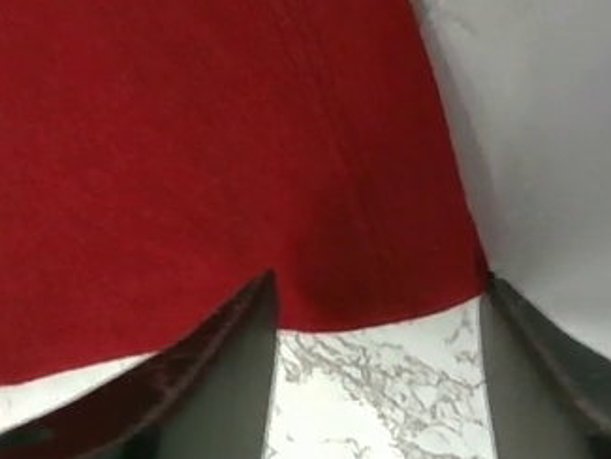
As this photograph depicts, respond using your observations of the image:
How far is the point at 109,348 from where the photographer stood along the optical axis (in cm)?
20.2

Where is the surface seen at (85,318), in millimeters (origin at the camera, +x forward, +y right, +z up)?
(200, -57, -23)

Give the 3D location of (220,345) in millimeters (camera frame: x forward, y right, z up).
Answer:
(107, -12, -16)

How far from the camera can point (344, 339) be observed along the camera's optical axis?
17.3 centimetres

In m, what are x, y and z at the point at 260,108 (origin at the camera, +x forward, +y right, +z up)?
(0.145, -0.009, 0.024)

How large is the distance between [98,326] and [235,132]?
7.7cm

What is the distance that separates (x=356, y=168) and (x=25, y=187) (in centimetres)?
8.7

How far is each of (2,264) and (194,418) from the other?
133mm

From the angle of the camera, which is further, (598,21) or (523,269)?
(523,269)

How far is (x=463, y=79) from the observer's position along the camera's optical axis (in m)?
0.13

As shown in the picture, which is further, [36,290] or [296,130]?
[36,290]

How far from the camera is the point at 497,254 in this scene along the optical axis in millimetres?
144

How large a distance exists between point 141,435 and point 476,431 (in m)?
0.11

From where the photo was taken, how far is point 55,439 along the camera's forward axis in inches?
2.97

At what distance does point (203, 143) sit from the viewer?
0.16 m

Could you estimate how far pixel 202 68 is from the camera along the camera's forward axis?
0.15 metres

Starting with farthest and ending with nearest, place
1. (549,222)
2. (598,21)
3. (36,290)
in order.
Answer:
(36,290), (549,222), (598,21)

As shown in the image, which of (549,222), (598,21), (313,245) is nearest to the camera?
(598,21)

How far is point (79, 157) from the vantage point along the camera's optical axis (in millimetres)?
172

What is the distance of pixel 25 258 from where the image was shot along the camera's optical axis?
0.20m

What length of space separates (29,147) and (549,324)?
126 mm

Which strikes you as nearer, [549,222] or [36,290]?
[549,222]

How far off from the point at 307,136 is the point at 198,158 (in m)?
0.03
